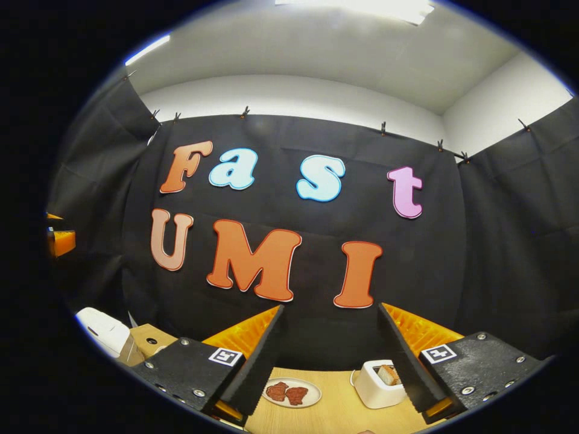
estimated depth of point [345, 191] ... 827 mm
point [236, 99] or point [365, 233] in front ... point [365, 233]
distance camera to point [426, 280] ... 656 mm
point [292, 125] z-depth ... 963 mm
